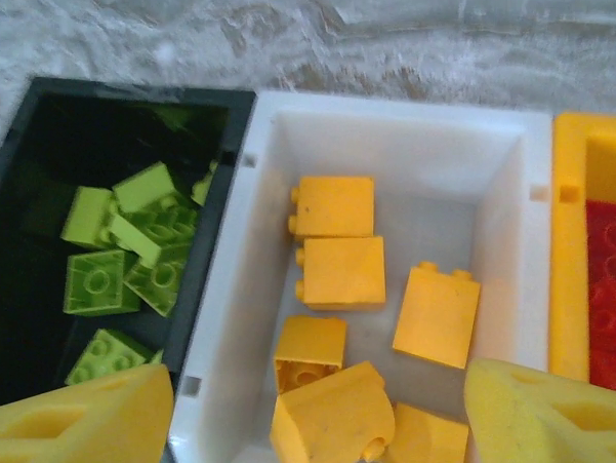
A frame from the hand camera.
Input: Estimate the true distance between the white bin at column 395, row 111 and the loose orange-yellow brick at column 328, row 424.
A: 7.7 cm B: 12.7 cm
Output: B
Input: Estimate the true distance between point column 571, row 196 and point column 544, row 387.
A: 6.7 cm B: 9.6 cm
Output: B
Input: Estimate the true distance between point column 411, row 442 and point column 424, row 66.
A: 22.0 cm B: 77.4 cm C: 41.3 cm
Output: A
Input: Estimate the true distance between point column 512, row 165 and point column 142, row 85.
A: 25.1 cm B: 16.8 cm
Output: B
Input: Given point column 331, row 7 and the white bin at column 395, row 111, return the one closer to the camera.
A: point column 331, row 7 B: the white bin at column 395, row 111
Output: B
Input: Distance of the loose orange-yellow brick at column 328, row 424 from the lens?
A: 26.2 cm B: 15.4 cm
Output: B
Input: What's the camera depth reading for point column 571, row 196?
A: 14.3 cm B: 7.5 cm
Output: A
